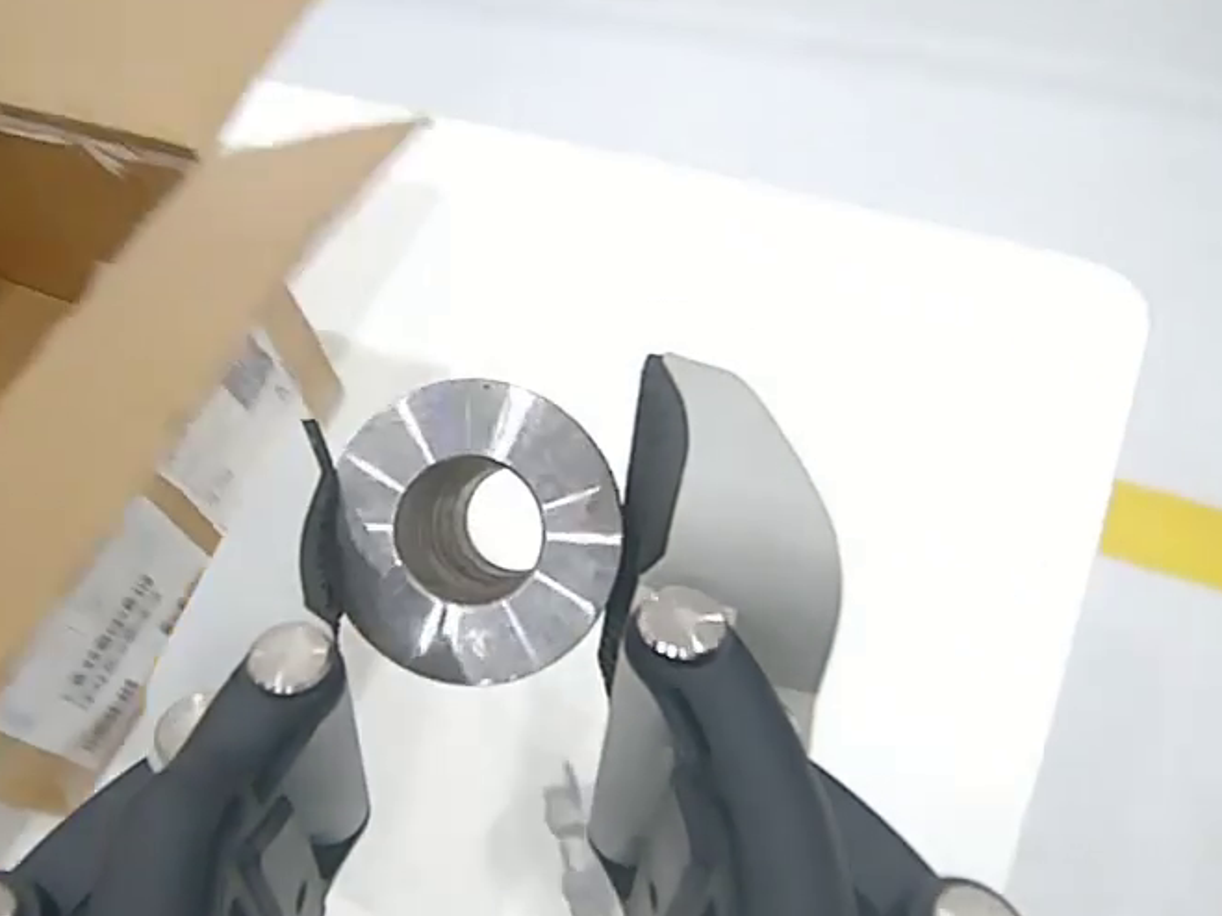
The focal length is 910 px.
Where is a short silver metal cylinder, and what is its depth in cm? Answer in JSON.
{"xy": [429, 596], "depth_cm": 11.2}
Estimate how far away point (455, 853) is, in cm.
35.5
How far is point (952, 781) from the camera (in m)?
0.34
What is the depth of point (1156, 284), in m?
1.09
